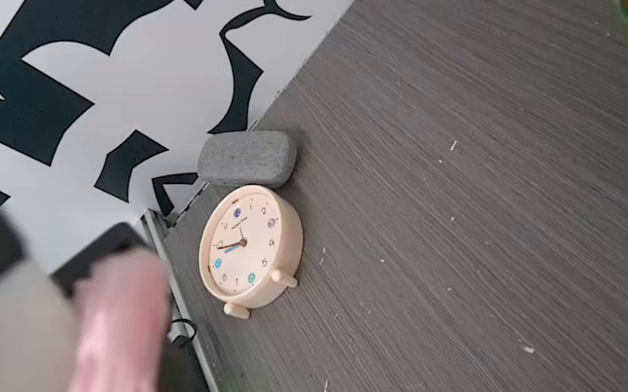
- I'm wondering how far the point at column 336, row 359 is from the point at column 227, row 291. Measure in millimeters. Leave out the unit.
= 140
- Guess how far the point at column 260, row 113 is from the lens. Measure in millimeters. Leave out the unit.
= 750
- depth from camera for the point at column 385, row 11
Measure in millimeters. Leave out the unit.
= 602
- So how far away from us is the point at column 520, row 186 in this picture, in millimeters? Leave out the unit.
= 441
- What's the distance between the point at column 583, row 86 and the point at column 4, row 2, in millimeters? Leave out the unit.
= 556
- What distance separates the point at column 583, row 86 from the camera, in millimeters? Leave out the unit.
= 439
